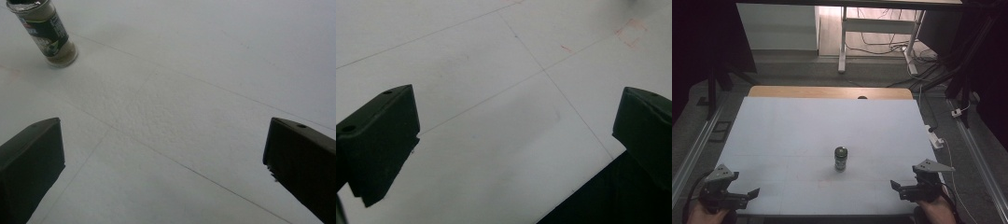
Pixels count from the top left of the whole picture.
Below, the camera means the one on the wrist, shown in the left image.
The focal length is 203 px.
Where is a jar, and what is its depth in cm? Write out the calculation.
Position in the image: (45, 35)
Edges: (32, 37), (58, 16)
Span in pixels = sqrt((58 - 32)**2 + (37 - 16)**2) = 33 px
Physical span ~ 3.5 cm
Depth = focal length * physical span / span in pixels = 203 * 3.5 / 33 = 21.5 cm
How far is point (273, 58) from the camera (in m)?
0.224
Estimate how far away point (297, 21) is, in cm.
25.2
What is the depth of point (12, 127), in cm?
21.3
